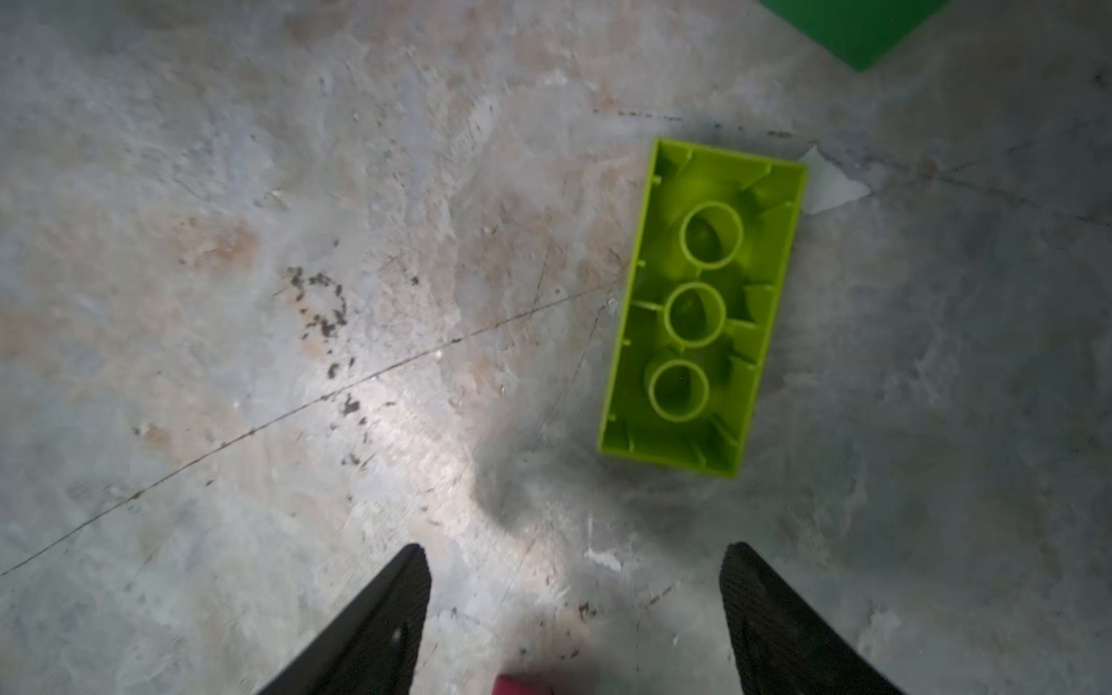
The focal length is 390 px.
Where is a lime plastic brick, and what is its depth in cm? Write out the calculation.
Pixel: (720, 206)
Edges: (625, 294), (772, 321)
Apparent span = sqrt((772 - 625)**2 + (321 - 294)**2) = 149 px
Physical span ~ 3.2 cm
Depth = focal length * physical span / apparent span = 390 * 3.2 / 149 = 8.4 cm
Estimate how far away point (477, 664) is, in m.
0.12
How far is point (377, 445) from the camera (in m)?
0.12
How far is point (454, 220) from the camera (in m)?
0.11
